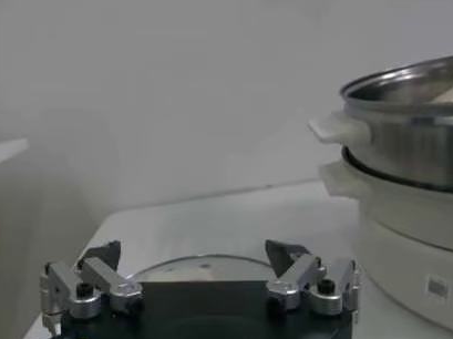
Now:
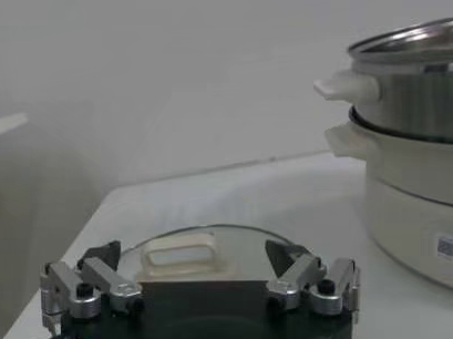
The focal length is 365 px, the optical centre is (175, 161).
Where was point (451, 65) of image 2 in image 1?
[437, 119]
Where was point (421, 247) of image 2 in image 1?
[412, 286]
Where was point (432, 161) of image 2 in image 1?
[421, 205]
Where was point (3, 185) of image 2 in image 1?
[1, 208]
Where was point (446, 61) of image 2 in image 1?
[433, 114]
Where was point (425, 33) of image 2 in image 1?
[414, 73]
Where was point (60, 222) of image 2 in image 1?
[56, 245]
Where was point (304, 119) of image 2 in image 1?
[298, 147]
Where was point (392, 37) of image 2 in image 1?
[383, 76]
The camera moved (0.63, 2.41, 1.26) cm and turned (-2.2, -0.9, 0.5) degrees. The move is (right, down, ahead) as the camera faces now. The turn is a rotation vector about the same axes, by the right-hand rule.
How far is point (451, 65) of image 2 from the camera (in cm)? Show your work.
Same point in image 1: (437, 119)
Lens distortion: small
With the camera's turn undone = (437, 119) rotated by (2.2, 0.9, -0.5) degrees = (447, 102)
Shift in y = 102 - 65 = 37 px
Pixels from centre = 102 - 161 = -59 px
Depth = (focal length · move down - pixels from centre · move ahead) / shift = (365 · 2.41 - (-59) · 1.26) / 37 = (879.65 - (-74.34)) / 37 = 953.99 / 37 = 25.8 cm
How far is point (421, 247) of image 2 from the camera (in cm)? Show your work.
Same point in image 1: (412, 286)
Lens distortion: small
With the camera's turn undone = (412, 286) rotated by (2.2, 0.9, -0.5) degrees = (418, 270)
Shift in y = 270 - 247 = 23 px
Pixels from centre = 270 - 161 = 109 px
Depth = (focal length · move down - pixels from centre · move ahead) / shift = (365 · 2.41 - 109 · 1.26) / 23 = (879.65 - 137.34) / 23 = 742.31 / 23 = 32.3 cm
